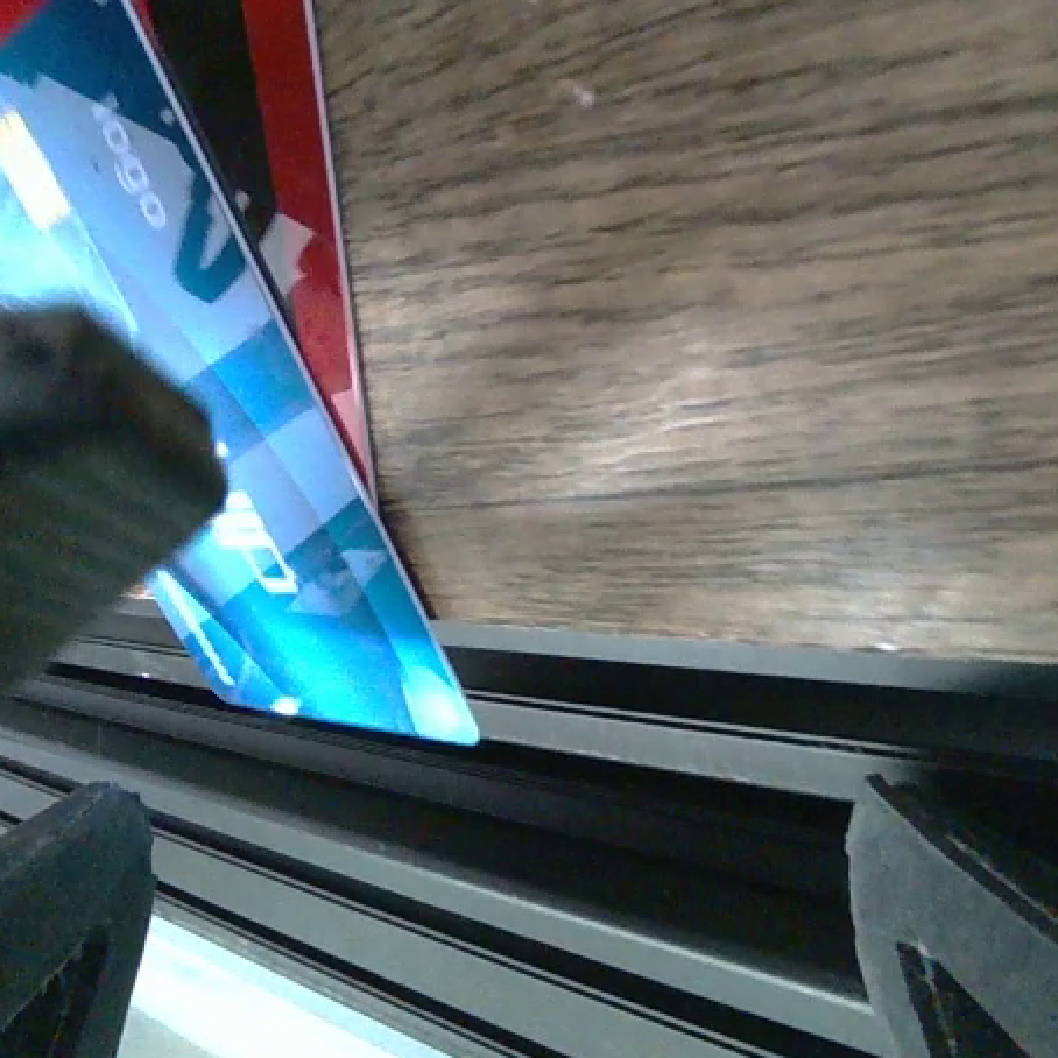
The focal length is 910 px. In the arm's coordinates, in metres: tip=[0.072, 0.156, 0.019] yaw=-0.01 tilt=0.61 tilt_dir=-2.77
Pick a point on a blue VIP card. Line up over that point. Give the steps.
Blue VIP card: pixel (61, 182)
Going straight down, the gripper lands at: (626, 662)
Offset right in the picture ≈ -0.060 m
Offset up in the picture ≈ 0.055 m
Picture right, in the arm's axes = (cos(yaw), sin(yaw)) = (cos(-0.01), sin(-0.01)) = (1.000, -0.010)
Picture up, in the arm's axes = (-sin(yaw), cos(yaw)) = (0.010, 1.000)
Move = offset right × picture right + offset up × picture up = -0.060 × (1.000, -0.010) + 0.055 × (0.010, 1.000) = (-0.059, 0.056) m
Target = tip + move = (0.072, 0.156) + (-0.059, 0.056) = (0.013, 0.212) m
Length of the move = √((-0.059)² + 0.056²) = 0.081 m
Lined up already (within 0.02 m)? 0.081 ≥ 0.02, so no
